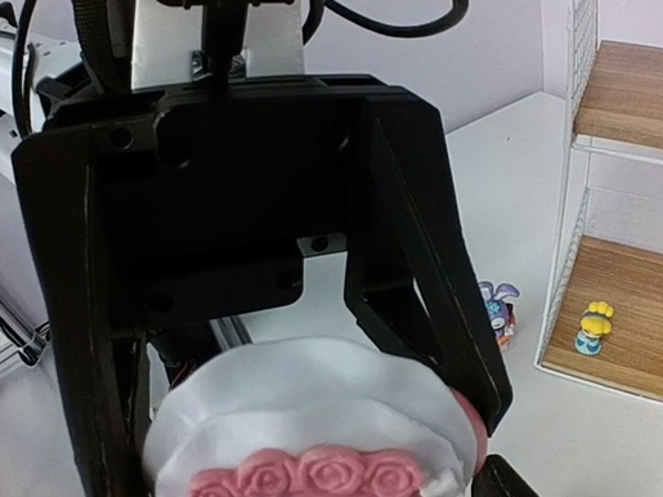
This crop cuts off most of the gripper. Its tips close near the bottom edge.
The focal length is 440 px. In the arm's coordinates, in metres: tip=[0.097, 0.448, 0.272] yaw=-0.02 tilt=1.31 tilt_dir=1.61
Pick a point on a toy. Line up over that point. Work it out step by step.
Toy: at (316, 456)
Spot straight below the gripper: (353, 482)
Offset right in the image ~ 0.007 m, after correcting for the viewing angle (in raw pixels, the point is left of the landing spot)
Offset up in the image ~ -0.014 m, after correcting for the viewing angle (in raw pixels, the point is above the landing spot)
Image right, in the arm's axes = (cos(yaw), sin(yaw)) = (cos(-0.02), sin(-0.02)) = (1.000, -0.020)
Image up, in the arm's axes = (-sin(yaw), cos(yaw)) = (0.020, 1.000)
Move = offset right * image right + offset up * image up = 0.007 * (1.000, -0.020) + (-0.014) * (0.020, 1.000) = (0.007, -0.014) m
New position = tip + move = (0.097, 0.448) + (0.007, -0.014) = (0.104, 0.434) m
Length of the move = sqrt(0.007**2 + (-0.014)**2) = 0.016 m
Lined up already (within 0.02 m)? 0.016 < 0.02, so yes
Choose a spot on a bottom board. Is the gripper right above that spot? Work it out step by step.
Bottom board: at (649, 287)
Spot straight below the gripper: (353, 482)
Offset right in the image ~ 0.269 m
Offset up in the image ~ 0.241 m
Image right, in the arm's axes = (cos(yaw), sin(yaw)) = (cos(-0.02), sin(-0.02)) = (1.000, -0.020)
Image up, in the arm's axes = (-sin(yaw), cos(yaw)) = (0.020, 1.000)
Move = offset right * image right + offset up * image up = 0.269 * (1.000, -0.020) + 0.241 * (0.020, 1.000) = (0.274, 0.236) m
New position = tip + move = (0.097, 0.448) + (0.274, 0.236) = (0.371, 0.684) m
Length of the move = sqrt(0.274**2 + 0.236**2) = 0.362 m
Lined up (within 0.02 m)? 0.362 >= 0.02, so no
